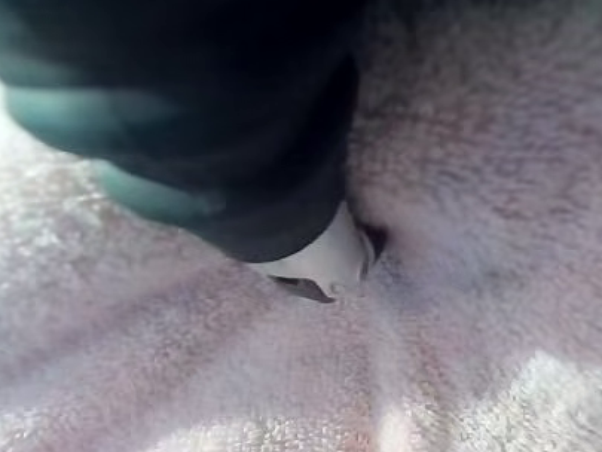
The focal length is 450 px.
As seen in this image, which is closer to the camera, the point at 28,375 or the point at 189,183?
the point at 189,183

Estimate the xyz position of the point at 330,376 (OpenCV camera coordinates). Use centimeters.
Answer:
(0.7, 3.5, 10.4)

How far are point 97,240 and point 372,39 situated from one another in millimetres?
64

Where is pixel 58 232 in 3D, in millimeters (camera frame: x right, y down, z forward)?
(-45, 1, 91)

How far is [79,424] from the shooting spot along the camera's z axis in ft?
0.350

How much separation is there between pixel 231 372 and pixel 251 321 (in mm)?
13

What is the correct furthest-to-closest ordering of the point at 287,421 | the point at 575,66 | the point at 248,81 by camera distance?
the point at 287,421
the point at 575,66
the point at 248,81

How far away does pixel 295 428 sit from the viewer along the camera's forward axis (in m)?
0.102

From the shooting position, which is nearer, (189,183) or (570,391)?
(189,183)

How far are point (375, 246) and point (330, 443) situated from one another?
0.047 m

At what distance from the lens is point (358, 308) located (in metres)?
0.103

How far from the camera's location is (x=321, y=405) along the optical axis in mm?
103

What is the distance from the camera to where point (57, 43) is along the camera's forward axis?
41mm

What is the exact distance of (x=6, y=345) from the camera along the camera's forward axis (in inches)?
3.97

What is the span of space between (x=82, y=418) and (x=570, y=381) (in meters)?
0.108

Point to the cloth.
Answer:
(562,243)

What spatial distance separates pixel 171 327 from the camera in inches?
4.08

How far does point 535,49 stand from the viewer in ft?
0.264
